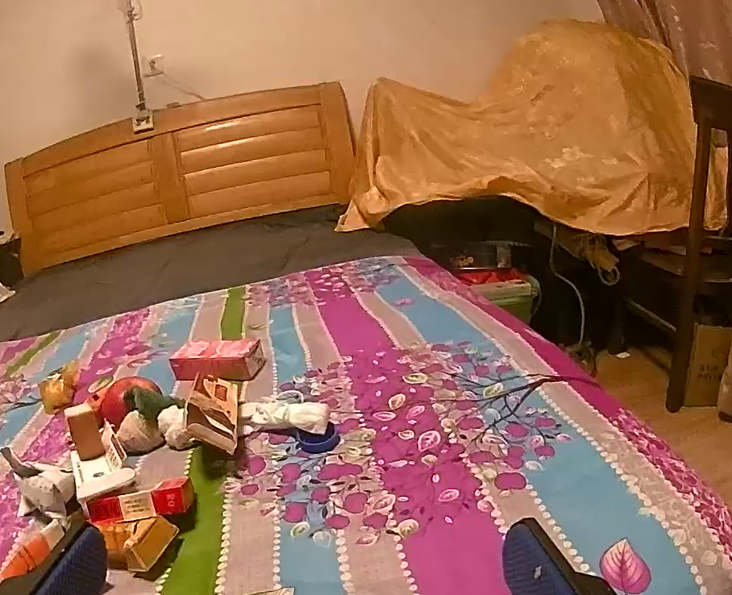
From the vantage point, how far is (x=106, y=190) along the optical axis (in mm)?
1866

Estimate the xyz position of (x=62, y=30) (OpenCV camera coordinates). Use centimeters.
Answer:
(-126.7, -127.1, 167.3)

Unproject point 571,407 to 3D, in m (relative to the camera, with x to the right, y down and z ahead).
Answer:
(0.219, 0.107, 0.481)

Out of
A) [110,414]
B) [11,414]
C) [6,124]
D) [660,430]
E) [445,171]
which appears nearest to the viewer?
[110,414]

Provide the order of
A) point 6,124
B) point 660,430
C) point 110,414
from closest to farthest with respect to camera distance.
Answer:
1. point 110,414
2. point 660,430
3. point 6,124

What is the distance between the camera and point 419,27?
6.519 feet

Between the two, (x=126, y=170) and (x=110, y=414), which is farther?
(x=126, y=170)

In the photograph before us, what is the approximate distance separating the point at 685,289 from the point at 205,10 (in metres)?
2.07

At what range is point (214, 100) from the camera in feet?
6.24

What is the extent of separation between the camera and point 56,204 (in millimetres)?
1827

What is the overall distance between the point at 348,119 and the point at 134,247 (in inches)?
40.72

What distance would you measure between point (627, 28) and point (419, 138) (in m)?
1.17

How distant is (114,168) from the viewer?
1860 mm

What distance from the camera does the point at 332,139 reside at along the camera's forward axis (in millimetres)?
2015

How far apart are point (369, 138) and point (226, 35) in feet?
2.70

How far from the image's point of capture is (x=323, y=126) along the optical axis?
78.81 inches

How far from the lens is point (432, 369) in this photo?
59.3 cm

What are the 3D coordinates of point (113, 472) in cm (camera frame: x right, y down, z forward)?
(-21.4, 14.4, 36.2)

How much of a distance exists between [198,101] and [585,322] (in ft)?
5.70

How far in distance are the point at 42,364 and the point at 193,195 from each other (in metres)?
1.26

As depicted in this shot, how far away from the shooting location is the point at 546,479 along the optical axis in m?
0.38

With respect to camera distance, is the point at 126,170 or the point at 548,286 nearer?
the point at 548,286

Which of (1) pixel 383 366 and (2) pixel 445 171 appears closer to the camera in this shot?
(1) pixel 383 366
